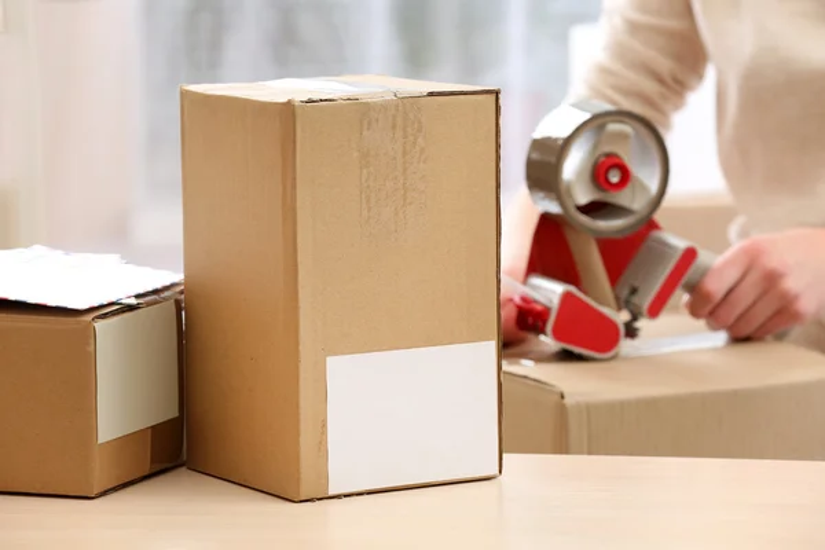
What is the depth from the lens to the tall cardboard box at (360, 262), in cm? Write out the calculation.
Edges: (344, 75), (344, 494)
Physical size across the line of sight ≈ 27.5 cm
Apparent size = 494 - 75 = 419 px
Focal length ≈ 3020 px
Distance = focal length · physical size / apparent size = 3020 · 27.5 / 419 = 198.2 cm
